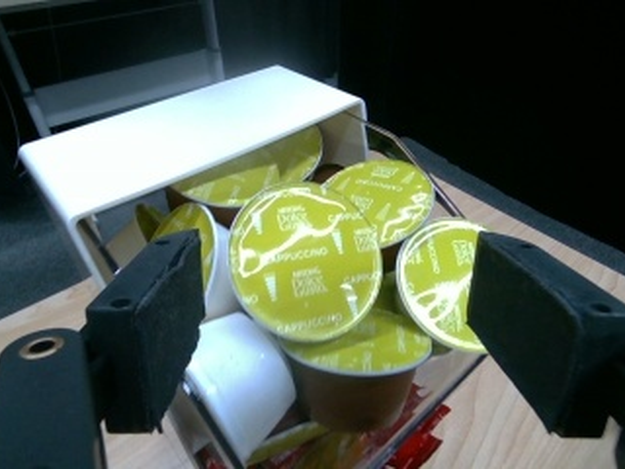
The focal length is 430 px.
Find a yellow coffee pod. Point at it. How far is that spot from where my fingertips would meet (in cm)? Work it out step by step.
Where the fingertips would meet: pixel (331, 262), depth ≈ 11.4 cm
Yellow coffee pod: pixel (305, 256), depth ≈ 13.7 cm
Forward = object depth - fingertip depth = 13.7 - 11.4 = 2.3 cm
Right of the fingertips ≈ -0.6 cm
Down from the fingertips ≈ 0.0 cm
Straight-line distance = sqrt(forward^2 + right^2 + down^2) = sqrt(2.3^2 + (-0.6)^2 + 0.0^2) = 2.4 cm
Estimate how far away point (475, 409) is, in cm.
34.2
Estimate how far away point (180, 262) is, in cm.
8.4
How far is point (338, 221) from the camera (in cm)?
14.4
